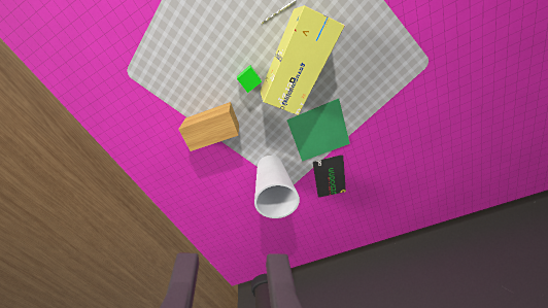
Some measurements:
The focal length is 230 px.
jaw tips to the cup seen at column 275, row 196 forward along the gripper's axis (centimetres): 23
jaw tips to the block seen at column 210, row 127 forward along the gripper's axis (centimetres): 24
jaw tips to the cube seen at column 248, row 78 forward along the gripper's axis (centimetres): 27
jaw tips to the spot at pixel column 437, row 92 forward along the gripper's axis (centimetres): 29
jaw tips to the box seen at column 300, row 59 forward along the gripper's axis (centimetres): 23
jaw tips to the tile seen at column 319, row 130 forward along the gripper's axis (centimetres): 29
